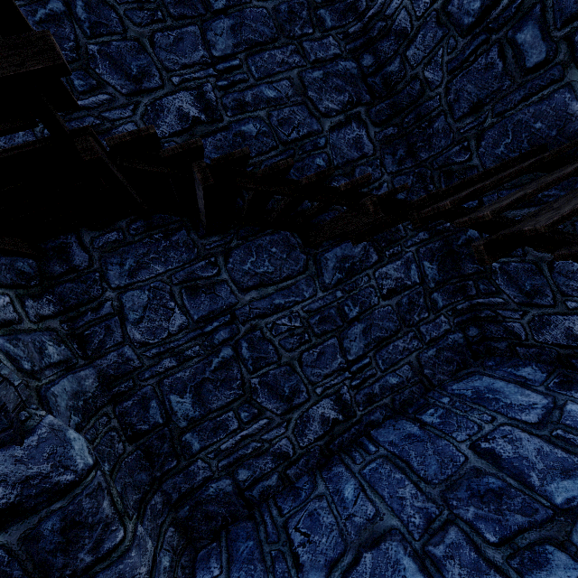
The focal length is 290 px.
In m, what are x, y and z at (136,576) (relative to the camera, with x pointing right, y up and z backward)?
(-1.34, -2.54, -2.55)

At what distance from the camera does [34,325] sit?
3166 mm

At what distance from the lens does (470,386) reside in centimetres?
489

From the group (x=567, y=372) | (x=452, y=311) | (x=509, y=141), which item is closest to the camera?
(x=509, y=141)

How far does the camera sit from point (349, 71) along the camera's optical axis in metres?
4.81

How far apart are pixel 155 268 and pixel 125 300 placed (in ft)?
1.91

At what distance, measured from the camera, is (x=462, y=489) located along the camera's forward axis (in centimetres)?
333

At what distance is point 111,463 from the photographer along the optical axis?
333 cm

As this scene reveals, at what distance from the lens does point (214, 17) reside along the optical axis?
4250 mm

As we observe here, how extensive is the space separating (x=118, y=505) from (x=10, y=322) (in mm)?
2042

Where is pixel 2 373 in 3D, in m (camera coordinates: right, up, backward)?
(-2.33, -0.68, -2.34)

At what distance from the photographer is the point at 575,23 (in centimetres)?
278

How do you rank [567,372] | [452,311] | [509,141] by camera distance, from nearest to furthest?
[509,141], [567,372], [452,311]

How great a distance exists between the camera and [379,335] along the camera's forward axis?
4938mm

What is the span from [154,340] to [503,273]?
5380mm

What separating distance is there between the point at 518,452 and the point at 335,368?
2.45 m

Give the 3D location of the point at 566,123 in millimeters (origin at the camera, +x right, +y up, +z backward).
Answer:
(3020, 1802, -3143)

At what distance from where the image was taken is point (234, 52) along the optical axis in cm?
432

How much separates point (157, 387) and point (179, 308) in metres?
1.14

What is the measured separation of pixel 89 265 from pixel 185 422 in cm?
251

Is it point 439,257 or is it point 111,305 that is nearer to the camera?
point 111,305

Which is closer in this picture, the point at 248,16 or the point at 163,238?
the point at 163,238

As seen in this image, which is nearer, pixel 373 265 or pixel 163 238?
pixel 163 238
